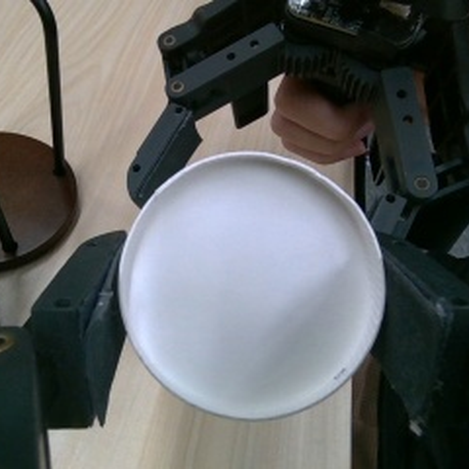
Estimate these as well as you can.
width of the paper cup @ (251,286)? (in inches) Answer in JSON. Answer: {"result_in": 2.0}
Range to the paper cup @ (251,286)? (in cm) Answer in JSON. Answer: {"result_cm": 8.5}
